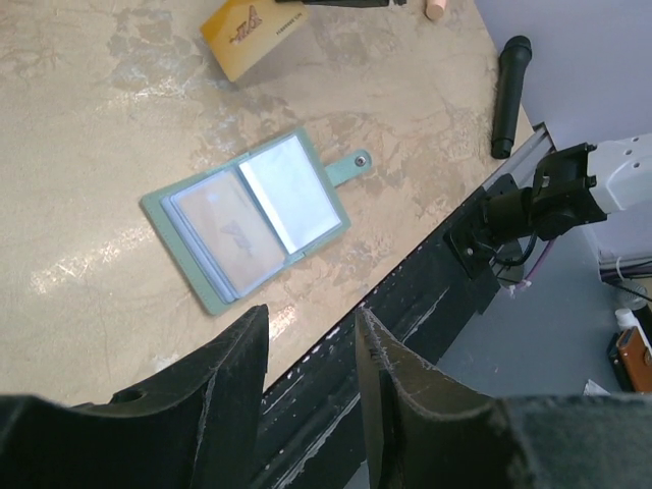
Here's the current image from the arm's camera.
Depth reading at the spot at (382,16)? Tell me briefly. Somewhere near 50.4 cm.
Determine the distance from the spot at (621,376) to the spot at (5,158). Tell me briefly. About 87.9 cm.
Guess how far the spot at (127,178) is from the lens. Tell me briefly. Estimated at 29.0 cm.
